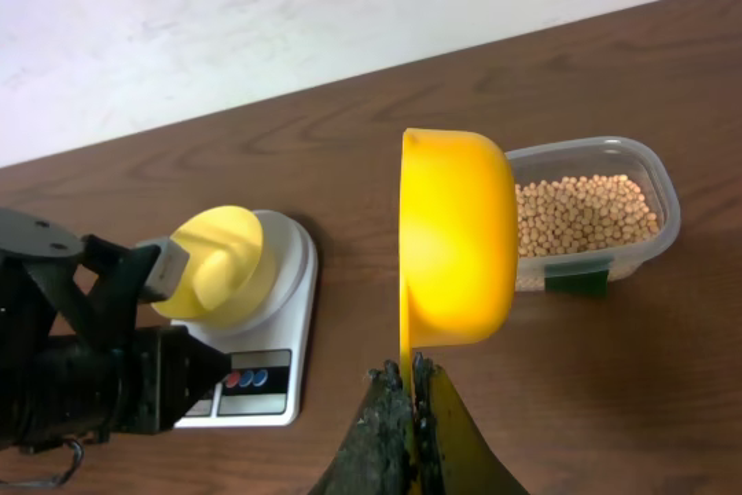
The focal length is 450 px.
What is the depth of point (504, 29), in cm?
58.5
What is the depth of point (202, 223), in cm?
43.0
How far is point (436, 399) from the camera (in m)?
0.076
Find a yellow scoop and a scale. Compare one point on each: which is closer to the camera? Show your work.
Yellow scoop: pixel (458, 211), depth ≈ 9.9 cm
Scale: pixel (253, 399), depth ≈ 38.1 cm
Comparison: 9.9 < 38.1
Closer to the camera: yellow scoop
